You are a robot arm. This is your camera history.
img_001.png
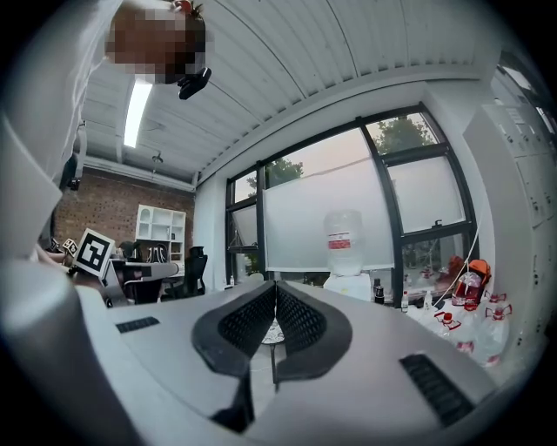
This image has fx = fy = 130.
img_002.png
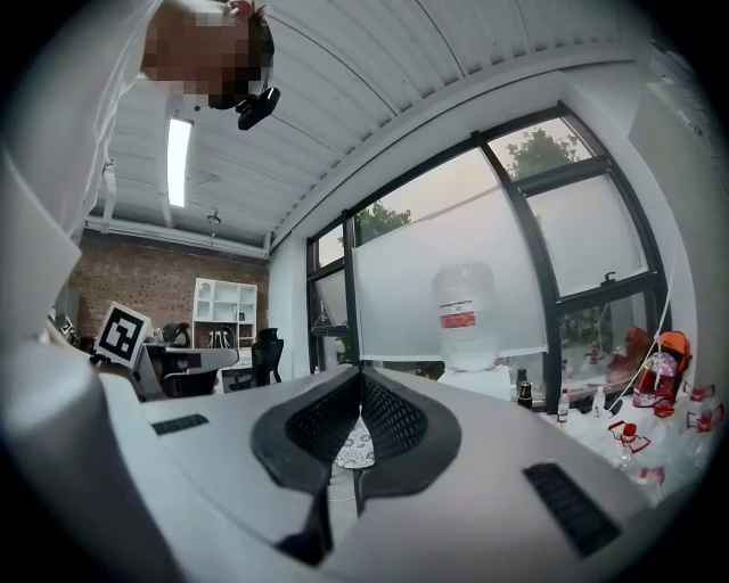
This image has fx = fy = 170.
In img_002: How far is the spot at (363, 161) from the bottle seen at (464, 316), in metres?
1.61
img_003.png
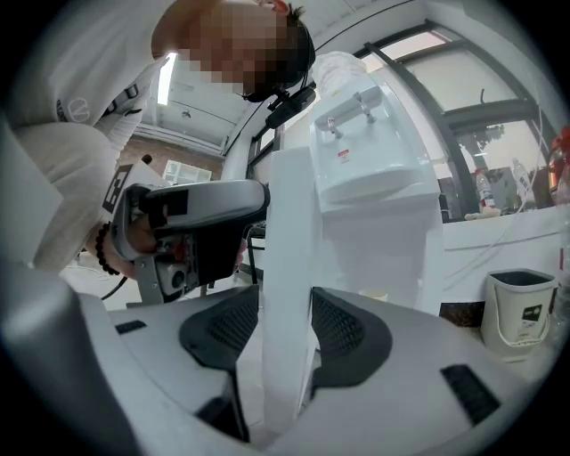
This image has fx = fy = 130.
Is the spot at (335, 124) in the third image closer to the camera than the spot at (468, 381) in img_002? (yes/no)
yes
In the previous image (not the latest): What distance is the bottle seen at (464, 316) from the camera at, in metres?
0.60
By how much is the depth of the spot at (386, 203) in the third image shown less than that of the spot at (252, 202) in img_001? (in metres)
1.84
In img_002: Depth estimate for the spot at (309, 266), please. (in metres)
2.45
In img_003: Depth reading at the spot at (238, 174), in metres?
2.22
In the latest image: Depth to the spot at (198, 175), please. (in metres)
2.44
